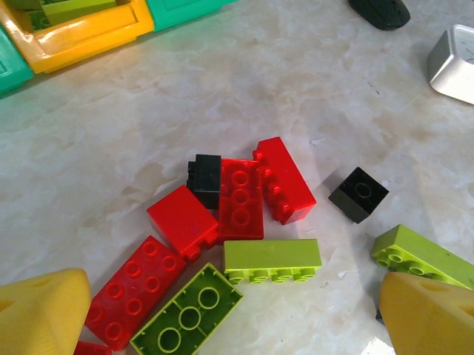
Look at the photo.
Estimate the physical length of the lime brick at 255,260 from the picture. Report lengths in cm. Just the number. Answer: 6.3
